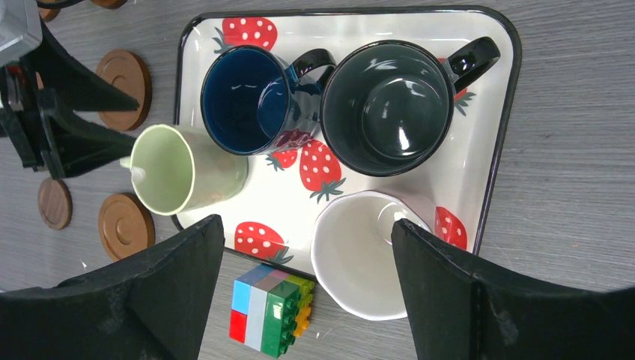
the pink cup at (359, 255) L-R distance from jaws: 1.5 inches to the right.
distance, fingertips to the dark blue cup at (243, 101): 8.2 inches.
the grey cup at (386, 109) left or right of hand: Right.
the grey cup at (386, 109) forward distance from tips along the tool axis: 6.2 inches.
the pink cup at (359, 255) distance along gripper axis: 1.3 inches.
